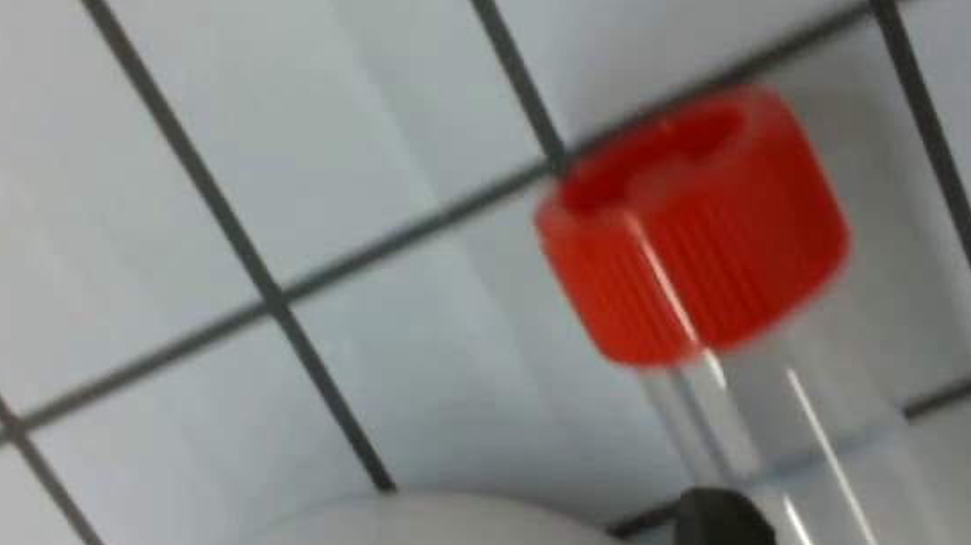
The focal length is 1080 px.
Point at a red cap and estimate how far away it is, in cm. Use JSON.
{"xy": [699, 228], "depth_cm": 10.7}
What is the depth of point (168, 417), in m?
0.144
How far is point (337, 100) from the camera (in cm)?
13.0
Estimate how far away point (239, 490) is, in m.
0.147
